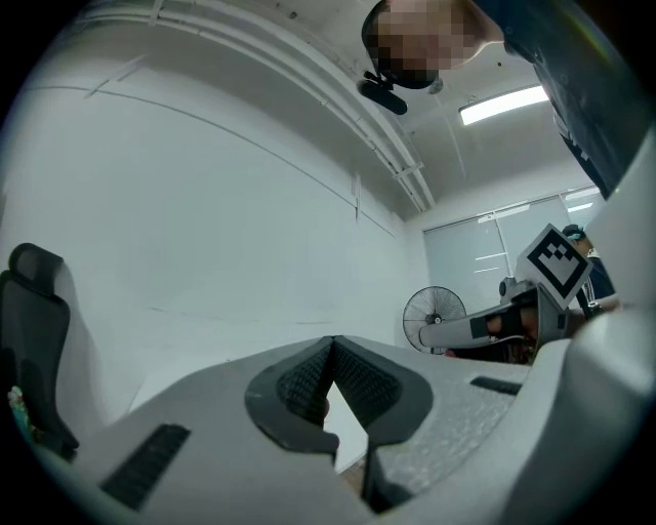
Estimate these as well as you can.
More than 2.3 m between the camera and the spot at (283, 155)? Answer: No.
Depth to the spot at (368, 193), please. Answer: Around 1.85 m.
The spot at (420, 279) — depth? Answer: Around 2.16 m.
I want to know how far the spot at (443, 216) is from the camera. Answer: Around 2.06 m.
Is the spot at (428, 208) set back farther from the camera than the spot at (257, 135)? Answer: Yes.
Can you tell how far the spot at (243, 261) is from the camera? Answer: Around 0.74 m.
